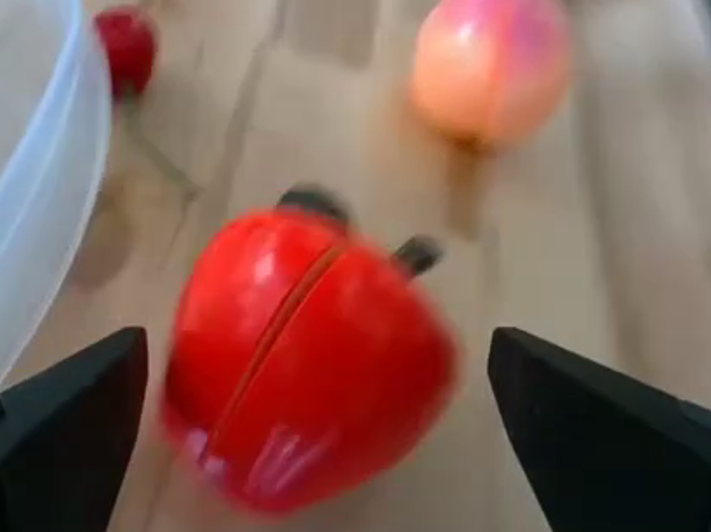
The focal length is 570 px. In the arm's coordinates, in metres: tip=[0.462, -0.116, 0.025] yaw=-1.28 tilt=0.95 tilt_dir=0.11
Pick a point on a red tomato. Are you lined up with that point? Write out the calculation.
Red tomato: pixel (303, 359)
Where the gripper would land if it went straight down: (333, 356)
Offset right in the picture ≈ -0.013 m
Offset up in the picture ≈ -0.011 m
Picture right, in the arm's axes = (cos(yaw), sin(yaw)) = (cos(-1.28), sin(-1.28)) = (0.287, -0.958)
Picture up, in the arm's axes = (-sin(yaw), cos(yaw)) = (0.958, 0.287)
Move = offset right × picture right + offset up × picture up = -0.013 × (0.287, -0.958) + (-0.011) × (0.958, 0.287) = (-0.014, 0.009) m
Target = tip + move = (0.462, -0.116) + (-0.014, 0.009) = (0.448, -0.107) m
Length of the move = √((-0.014)² + 0.009²) = 0.017 m
Lined up (within 0.02 m)? 0.017 < 0.02, so yes
